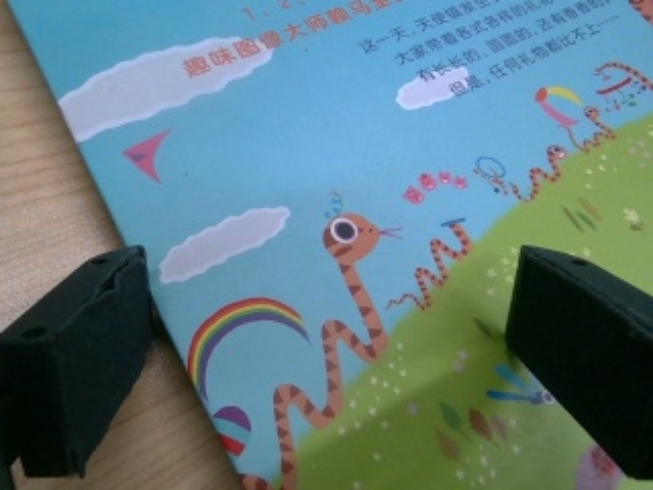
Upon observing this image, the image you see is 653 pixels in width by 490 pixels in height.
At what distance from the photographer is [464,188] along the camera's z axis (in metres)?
0.108

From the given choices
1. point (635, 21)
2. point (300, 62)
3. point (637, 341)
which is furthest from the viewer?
point (635, 21)

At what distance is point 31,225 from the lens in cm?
10.0

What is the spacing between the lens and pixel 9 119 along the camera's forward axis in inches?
4.42

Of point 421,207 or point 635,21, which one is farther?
point 635,21

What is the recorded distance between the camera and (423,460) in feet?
0.276

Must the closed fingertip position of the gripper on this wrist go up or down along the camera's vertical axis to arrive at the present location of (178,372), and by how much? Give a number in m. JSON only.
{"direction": "down", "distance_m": 0.020}

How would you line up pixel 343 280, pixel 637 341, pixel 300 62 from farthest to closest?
pixel 300 62 → pixel 343 280 → pixel 637 341

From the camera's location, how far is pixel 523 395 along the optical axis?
9.2 cm

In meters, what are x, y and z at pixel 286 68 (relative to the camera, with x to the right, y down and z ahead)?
(-0.010, -0.045, 0.113)

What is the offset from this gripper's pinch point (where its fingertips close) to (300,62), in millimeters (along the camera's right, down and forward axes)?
(-6, -55, 1)

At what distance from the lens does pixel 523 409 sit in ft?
0.299

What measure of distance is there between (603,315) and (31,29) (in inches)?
5.37

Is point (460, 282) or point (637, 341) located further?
point (460, 282)

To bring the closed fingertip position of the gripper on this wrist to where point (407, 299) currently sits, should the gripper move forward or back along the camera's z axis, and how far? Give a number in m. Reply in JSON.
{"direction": "back", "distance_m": 0.019}

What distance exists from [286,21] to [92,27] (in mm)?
50

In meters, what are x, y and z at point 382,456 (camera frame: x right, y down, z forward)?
(0.010, 0.039, 0.083)

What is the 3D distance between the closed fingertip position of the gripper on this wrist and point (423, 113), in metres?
0.048

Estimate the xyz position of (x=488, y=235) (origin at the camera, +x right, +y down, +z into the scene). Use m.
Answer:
(0.037, -0.002, 0.104)

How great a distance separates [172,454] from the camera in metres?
0.089

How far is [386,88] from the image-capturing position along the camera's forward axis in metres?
0.116

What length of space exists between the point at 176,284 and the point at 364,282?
3.9cm

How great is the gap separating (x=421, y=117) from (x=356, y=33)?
0.032 m

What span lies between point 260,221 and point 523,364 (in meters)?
0.060

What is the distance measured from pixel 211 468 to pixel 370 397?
0.121 ft

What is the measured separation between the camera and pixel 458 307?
9.6 centimetres

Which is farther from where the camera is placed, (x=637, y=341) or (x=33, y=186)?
(x=33, y=186)
